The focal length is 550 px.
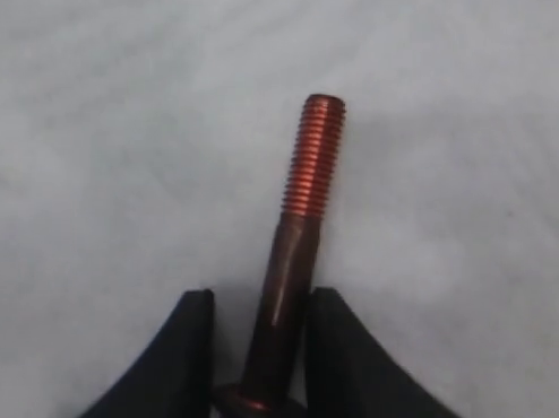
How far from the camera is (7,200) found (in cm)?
12.3

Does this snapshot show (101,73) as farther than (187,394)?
Yes

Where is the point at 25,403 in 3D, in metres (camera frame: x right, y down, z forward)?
(-0.058, 0.044, 0.130)

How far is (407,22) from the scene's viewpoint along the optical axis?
0.422 feet

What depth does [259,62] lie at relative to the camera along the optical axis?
0.412ft

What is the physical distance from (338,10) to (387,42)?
1.4cm

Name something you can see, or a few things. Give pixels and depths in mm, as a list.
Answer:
- copper bolt (302, 219): 113 mm

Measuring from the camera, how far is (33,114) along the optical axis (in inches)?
4.76

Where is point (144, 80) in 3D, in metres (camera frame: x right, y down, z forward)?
(-0.031, -0.029, 0.123)

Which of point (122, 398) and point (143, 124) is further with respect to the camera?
point (143, 124)

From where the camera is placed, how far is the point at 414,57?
0.13 meters

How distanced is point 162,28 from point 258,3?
23 mm

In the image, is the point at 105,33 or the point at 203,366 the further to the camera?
the point at 105,33

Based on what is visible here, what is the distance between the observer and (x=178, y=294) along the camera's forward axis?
0.427 ft

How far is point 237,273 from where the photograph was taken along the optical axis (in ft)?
0.42

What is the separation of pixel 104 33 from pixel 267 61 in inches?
1.47

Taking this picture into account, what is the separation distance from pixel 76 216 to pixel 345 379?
0.244 feet

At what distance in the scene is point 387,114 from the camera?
127 millimetres
